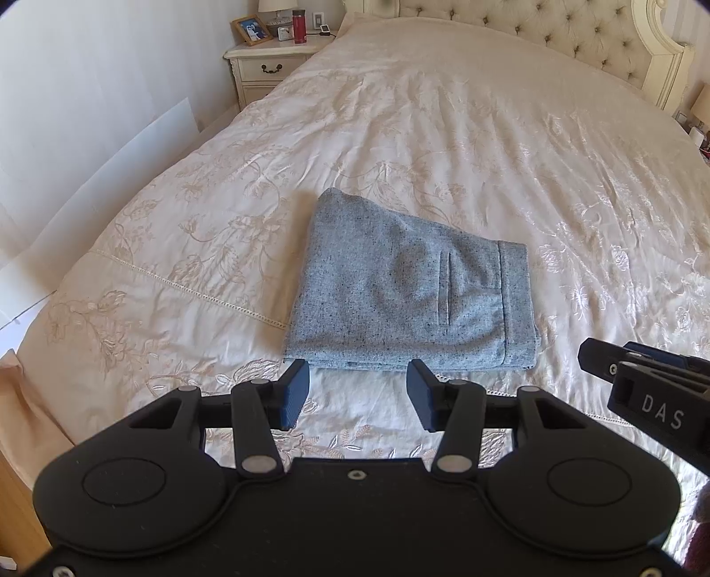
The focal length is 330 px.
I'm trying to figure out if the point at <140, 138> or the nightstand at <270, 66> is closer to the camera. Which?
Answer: the point at <140, 138>
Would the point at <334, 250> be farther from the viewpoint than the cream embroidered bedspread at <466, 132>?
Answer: no
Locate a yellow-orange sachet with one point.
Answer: not in view
